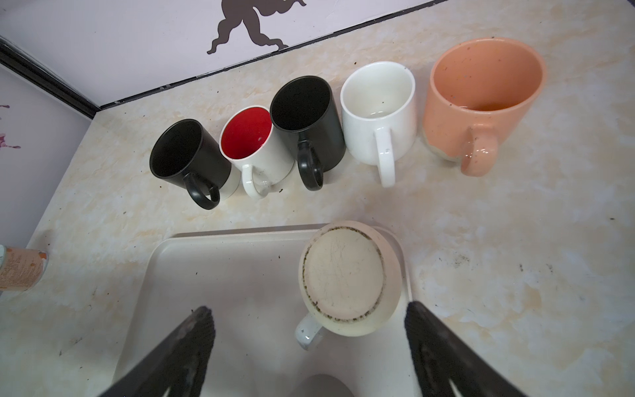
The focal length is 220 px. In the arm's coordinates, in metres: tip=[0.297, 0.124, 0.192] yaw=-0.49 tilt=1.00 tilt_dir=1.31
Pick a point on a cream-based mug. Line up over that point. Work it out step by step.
Cream-based mug: at (349, 270)
Spot straight below the gripper: (343, 316)
Error right in the picture ≈ 0.007 m
Error up in the picture ≈ 0.030 m
Picture right, in the arm's axes = (cos(yaw), sin(yaw)) = (cos(-0.49), sin(-0.49)) = (0.882, -0.471)
Picture up, in the arm's axes = (-sin(yaw), cos(yaw)) = (0.471, 0.882)
Move = error right × picture right + error up × picture up = 0.007 × (0.882, -0.471) + 0.030 × (0.471, 0.882) = (0.020, 0.023) m
New position = tip + move = (0.297, 0.124) + (0.020, 0.023) = (0.317, 0.147) m
Length of the move = √(0.020² + 0.023²) = 0.030 m
Already lined up (within 0.02 m)? 0.030 ≥ 0.02, so no
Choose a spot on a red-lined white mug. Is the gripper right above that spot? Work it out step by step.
Red-lined white mug: at (261, 168)
Spot straight below the gripper: (343, 316)
Error right in the picture ≈ -0.105 m
Error up in the picture ≈ 0.164 m
Picture right, in the arm's axes = (cos(yaw), sin(yaw)) = (cos(-0.49), sin(-0.49)) = (0.882, -0.471)
Picture up, in the arm's axes = (-sin(yaw), cos(yaw)) = (0.471, 0.882)
Move = error right × picture right + error up × picture up = -0.105 × (0.882, -0.471) + 0.164 × (0.471, 0.882) = (-0.015, 0.194) m
New position = tip + move = (0.297, 0.124) + (-0.015, 0.194) = (0.282, 0.318) m
Length of the move = √((-0.015)² + 0.194²) = 0.195 m
Lined up (within 0.02 m)? 0.195 ≥ 0.02, so no
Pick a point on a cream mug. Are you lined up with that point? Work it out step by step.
Cream mug: at (378, 90)
Spot straight below the gripper: (343, 316)
Error right in the picture ≈ 0.060 m
Error up in the picture ≈ 0.246 m
Picture right, in the arm's axes = (cos(yaw), sin(yaw)) = (cos(-0.49), sin(-0.49)) = (0.882, -0.471)
Picture up, in the arm's axes = (-sin(yaw), cos(yaw)) = (0.471, 0.882)
Move = error right × picture right + error up × picture up = 0.060 × (0.882, -0.471) + 0.246 × (0.471, 0.882) = (0.169, 0.189) m
New position = tip + move = (0.297, 0.124) + (0.169, 0.189) = (0.466, 0.313) m
Length of the move = √(0.169² + 0.189²) = 0.254 m
Lined up (within 0.02 m)? 0.254 ≥ 0.02, so no
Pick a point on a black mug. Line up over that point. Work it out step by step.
Black mug: at (303, 110)
Spot straight below the gripper: (343, 316)
Error right in the picture ≈ -0.043 m
Error up in the picture ≈ 0.238 m
Picture right, in the arm's axes = (cos(yaw), sin(yaw)) = (cos(-0.49), sin(-0.49)) = (0.882, -0.471)
Picture up, in the arm's axes = (-sin(yaw), cos(yaw)) = (0.471, 0.882)
Move = error right × picture right + error up × picture up = -0.043 × (0.882, -0.471) + 0.238 × (0.471, 0.882) = (0.074, 0.230) m
New position = tip + move = (0.297, 0.124) + (0.074, 0.230) = (0.371, 0.354) m
Length of the move = √(0.074² + 0.230²) = 0.242 m
Already lined up (within 0.02 m)? 0.242 ≥ 0.02, so no
